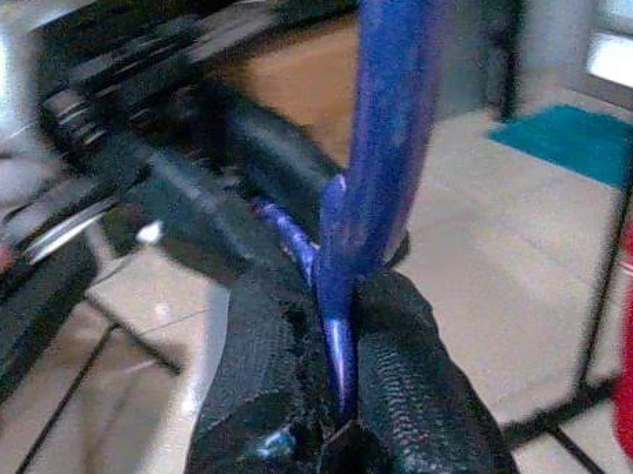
camera depth of the spot at (x=168, y=225): 13 centimetres.
farther from viewpoint the spot at (x=375, y=291) vs the spot at (x=171, y=225): The spot at (x=171, y=225).
camera depth of the spot at (x=393, y=299): 8 centimetres.
